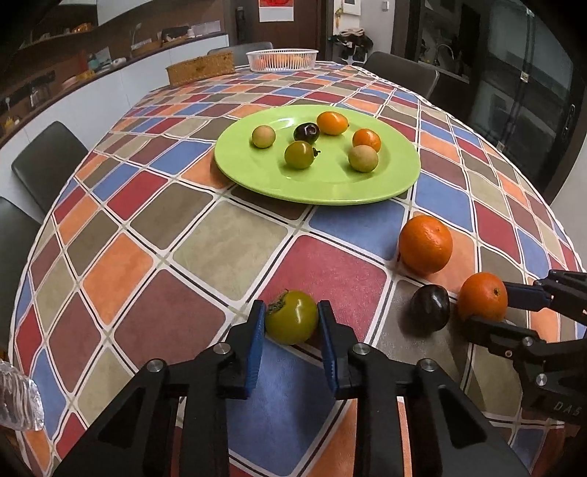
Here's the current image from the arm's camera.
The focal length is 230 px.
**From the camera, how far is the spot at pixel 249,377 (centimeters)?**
7.2 cm

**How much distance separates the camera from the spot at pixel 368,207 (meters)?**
0.180 m

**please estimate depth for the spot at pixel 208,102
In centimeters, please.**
38.2 cm

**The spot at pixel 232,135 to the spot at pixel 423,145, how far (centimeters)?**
26.0 cm

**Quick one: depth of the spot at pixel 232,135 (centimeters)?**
22.6 cm

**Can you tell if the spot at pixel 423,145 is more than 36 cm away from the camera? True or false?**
False

